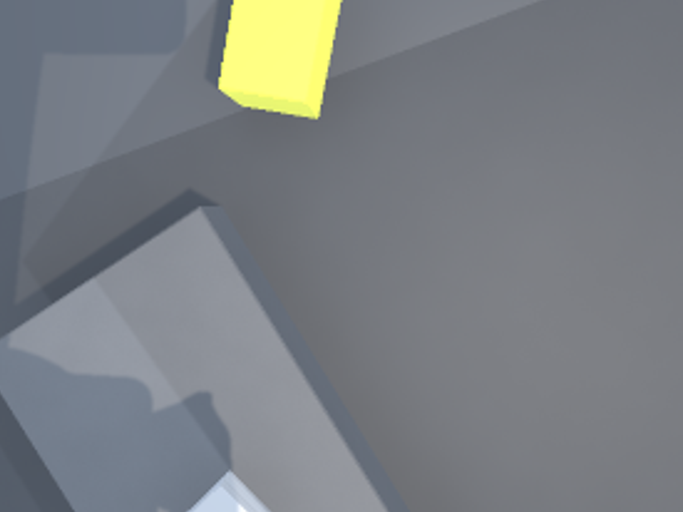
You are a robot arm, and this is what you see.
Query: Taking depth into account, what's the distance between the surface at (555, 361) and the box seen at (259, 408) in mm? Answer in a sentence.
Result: It's about 117 mm.
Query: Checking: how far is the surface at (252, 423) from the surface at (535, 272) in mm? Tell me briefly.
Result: 123 mm or so.
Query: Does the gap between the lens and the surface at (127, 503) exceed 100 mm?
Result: yes
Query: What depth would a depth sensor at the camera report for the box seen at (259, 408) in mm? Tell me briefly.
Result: 268 mm from the camera.
